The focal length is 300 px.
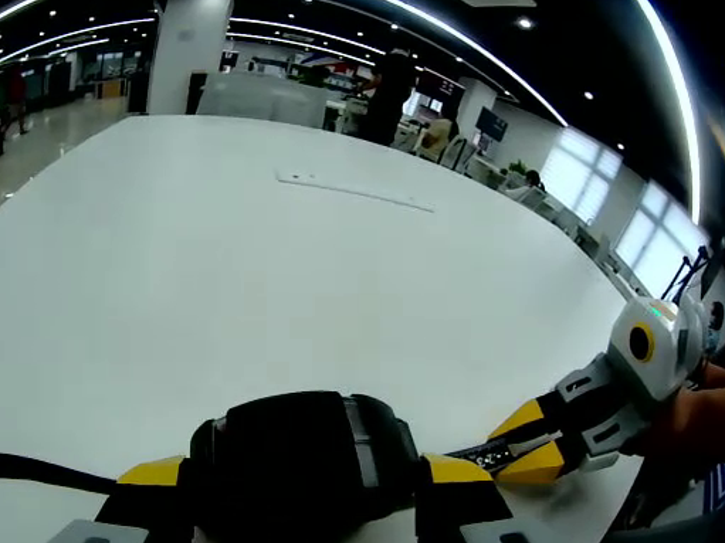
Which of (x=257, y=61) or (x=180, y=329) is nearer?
(x=180, y=329)

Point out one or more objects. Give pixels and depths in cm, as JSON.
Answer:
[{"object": "black case", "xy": [294, 438], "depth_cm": 6.7}]

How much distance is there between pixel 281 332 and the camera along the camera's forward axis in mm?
204

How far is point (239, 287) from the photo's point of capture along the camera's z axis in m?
0.225

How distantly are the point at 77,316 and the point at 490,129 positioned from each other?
13.559ft

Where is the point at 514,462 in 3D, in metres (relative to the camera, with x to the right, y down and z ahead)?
(0.108, 0.121, 0.153)

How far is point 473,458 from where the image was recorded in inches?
6.31

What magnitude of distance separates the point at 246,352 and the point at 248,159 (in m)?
0.417

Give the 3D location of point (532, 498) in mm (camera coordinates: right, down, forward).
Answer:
(141, 163, 155)

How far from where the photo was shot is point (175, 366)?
0.150m

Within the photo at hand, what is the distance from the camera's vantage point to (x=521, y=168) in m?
3.682

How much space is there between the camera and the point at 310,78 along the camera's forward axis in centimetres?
376.3

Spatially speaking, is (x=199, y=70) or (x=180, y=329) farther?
(x=199, y=70)

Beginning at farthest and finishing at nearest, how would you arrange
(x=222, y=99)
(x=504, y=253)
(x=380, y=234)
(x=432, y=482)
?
(x=222, y=99) > (x=504, y=253) > (x=380, y=234) > (x=432, y=482)

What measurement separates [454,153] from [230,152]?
3346mm

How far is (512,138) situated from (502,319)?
631.2 cm

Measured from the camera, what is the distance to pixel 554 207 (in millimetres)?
3830

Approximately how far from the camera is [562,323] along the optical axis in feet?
1.389
